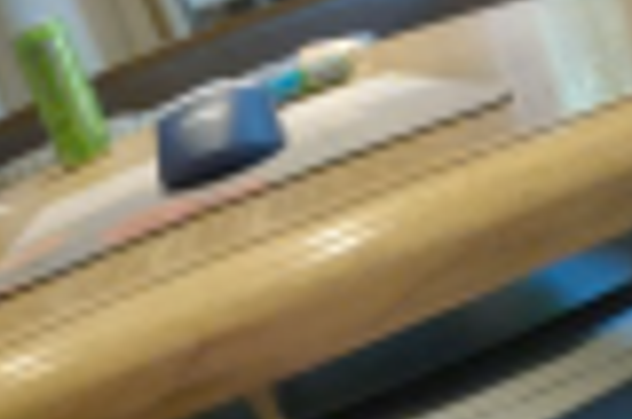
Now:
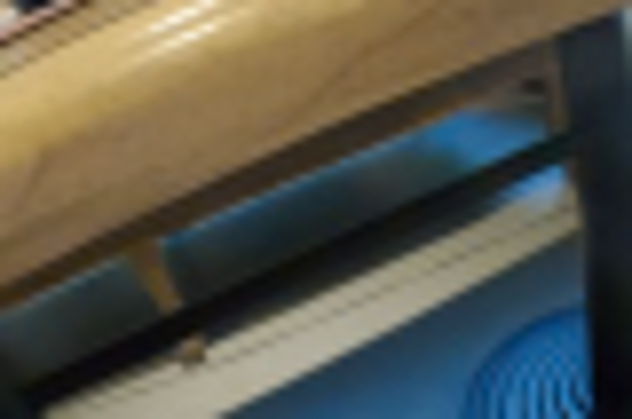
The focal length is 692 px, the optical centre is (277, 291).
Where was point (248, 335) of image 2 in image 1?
out of view
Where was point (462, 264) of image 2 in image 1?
[550, 394]
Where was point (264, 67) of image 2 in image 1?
[358, 289]
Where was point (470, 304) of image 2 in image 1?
out of view
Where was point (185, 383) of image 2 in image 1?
out of view
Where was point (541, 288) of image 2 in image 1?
out of view
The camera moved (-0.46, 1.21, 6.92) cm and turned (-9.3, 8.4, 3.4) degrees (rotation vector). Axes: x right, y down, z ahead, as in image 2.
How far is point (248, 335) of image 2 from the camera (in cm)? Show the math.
Match in image 1: out of view, so can't triangulate
Depth ≈ 131.3 cm
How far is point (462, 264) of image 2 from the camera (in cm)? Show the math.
Match in image 1: (550, 394)
Lens distortion: too large to triangulate
Depth ≈ 125.8 cm
